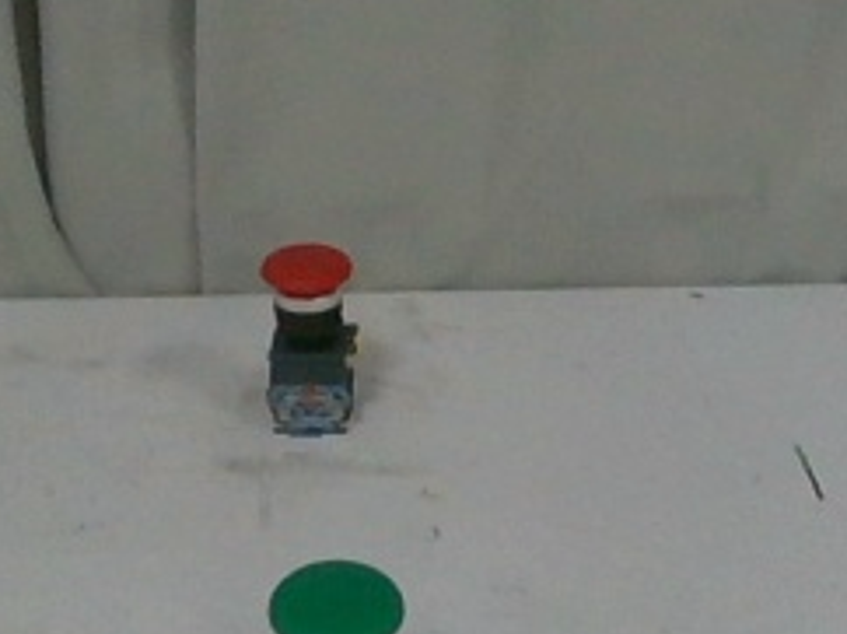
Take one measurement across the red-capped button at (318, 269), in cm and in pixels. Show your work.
Actual span ≈ 3.7 cm
Edge pixels: (260, 269), (351, 269)
Span in the image = 351 - 260 = 91 px
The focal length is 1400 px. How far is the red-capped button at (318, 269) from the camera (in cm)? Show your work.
Depth = focal length × actual span / span in the image = 1400 × 3.7 / 91 = 56.9 cm
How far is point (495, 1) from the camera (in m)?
0.603
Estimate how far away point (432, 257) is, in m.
0.688
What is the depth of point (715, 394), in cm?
61.6
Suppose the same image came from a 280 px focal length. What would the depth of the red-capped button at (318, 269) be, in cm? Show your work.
Depth = focal length × actual span / span in the image = 280 × 3.7 / 91 = 11.4 cm
